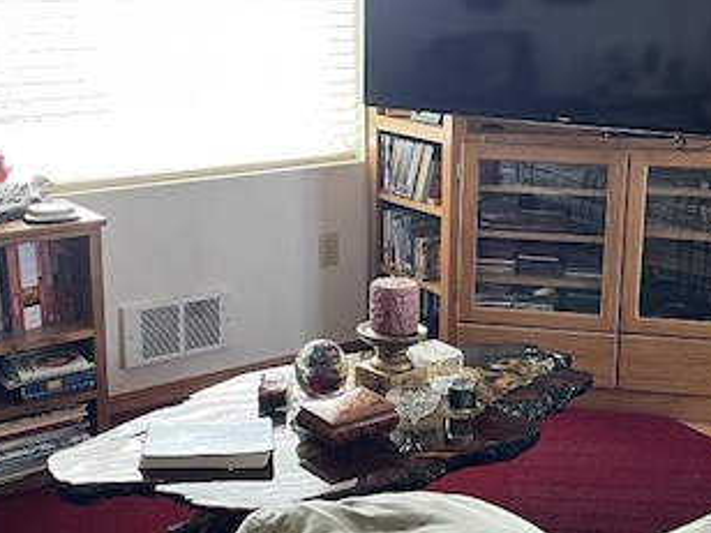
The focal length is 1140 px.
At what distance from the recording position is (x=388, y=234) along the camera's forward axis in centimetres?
392

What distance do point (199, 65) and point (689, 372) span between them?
1.79m

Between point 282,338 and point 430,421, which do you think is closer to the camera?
point 430,421

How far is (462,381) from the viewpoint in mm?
2369

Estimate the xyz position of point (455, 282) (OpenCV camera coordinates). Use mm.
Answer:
(318, 50, 3603)

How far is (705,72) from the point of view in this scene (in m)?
3.14

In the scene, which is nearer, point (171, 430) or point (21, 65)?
point (171, 430)

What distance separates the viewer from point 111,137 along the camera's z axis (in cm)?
346

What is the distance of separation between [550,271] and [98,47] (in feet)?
5.03

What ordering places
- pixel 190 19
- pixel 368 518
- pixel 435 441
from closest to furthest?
pixel 368 518, pixel 435 441, pixel 190 19

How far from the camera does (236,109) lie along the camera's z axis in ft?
12.1

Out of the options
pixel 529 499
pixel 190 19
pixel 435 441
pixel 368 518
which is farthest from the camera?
pixel 190 19

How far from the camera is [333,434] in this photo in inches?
86.3

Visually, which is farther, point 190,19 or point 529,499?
point 190,19

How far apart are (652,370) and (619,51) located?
38.6 inches

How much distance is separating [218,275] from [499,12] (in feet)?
3.98

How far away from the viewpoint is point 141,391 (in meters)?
3.58

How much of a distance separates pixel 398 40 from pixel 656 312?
1166mm

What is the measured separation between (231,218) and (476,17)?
1002mm

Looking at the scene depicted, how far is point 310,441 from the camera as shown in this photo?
2238mm

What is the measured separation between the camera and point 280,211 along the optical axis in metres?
3.79

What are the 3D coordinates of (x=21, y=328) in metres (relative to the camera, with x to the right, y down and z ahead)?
(-0.87, 0.16, 3.04)

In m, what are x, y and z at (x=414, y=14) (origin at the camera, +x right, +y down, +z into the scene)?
(0.18, -0.78, 3.52)
